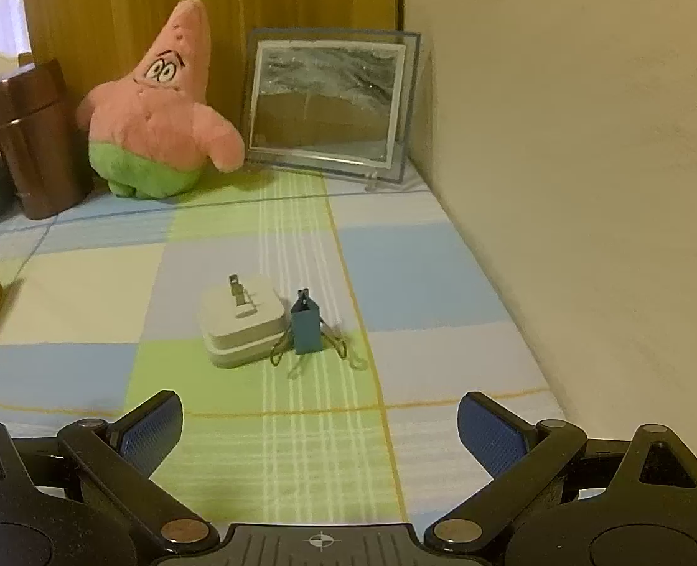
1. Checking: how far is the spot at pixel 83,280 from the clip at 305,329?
approximately 23.9 cm
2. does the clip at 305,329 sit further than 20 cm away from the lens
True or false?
true
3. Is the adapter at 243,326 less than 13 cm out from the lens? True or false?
false
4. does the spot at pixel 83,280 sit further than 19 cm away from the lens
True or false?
true
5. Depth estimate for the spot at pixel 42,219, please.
approximately 49.2 cm
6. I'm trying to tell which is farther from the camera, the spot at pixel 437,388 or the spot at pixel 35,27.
the spot at pixel 35,27
